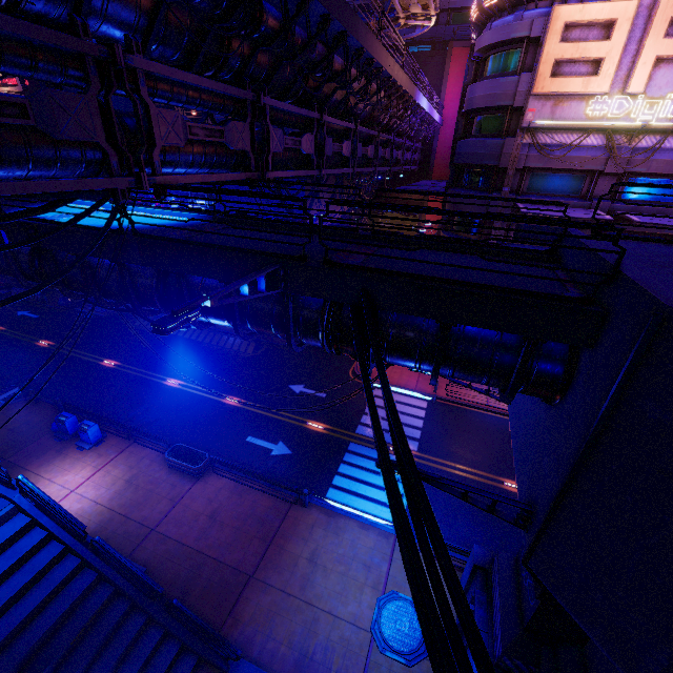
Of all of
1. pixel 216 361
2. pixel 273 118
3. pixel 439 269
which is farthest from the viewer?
pixel 216 361

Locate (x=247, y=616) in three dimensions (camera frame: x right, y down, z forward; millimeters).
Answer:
(-3208, 10117, 12148)

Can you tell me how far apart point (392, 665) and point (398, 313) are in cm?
1204

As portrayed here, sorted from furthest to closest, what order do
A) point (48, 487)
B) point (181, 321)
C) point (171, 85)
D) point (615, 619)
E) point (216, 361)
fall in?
point (216, 361), point (48, 487), point (171, 85), point (615, 619), point (181, 321)

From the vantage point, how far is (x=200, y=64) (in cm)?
905

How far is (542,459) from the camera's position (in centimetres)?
689

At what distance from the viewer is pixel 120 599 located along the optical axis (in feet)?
36.0

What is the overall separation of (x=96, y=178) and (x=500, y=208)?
21.4m

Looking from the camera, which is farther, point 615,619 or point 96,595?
point 96,595

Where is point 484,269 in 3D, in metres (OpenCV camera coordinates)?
(2.62, -1.19, 5.98)

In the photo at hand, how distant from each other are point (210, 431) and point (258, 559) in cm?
854

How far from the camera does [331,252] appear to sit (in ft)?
27.9

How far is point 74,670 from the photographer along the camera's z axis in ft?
31.0

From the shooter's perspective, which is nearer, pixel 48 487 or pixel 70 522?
pixel 70 522

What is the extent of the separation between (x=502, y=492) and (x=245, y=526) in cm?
1288

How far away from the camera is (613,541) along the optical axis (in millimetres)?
5004

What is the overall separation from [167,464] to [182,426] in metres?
3.32

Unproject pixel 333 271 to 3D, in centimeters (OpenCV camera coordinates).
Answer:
(-5, -130, 675)

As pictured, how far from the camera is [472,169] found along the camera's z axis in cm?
2233

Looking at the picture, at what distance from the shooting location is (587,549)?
5395 millimetres

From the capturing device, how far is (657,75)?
15836mm

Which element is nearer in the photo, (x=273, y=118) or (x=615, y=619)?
(x=615, y=619)

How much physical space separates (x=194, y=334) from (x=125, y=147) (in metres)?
25.4
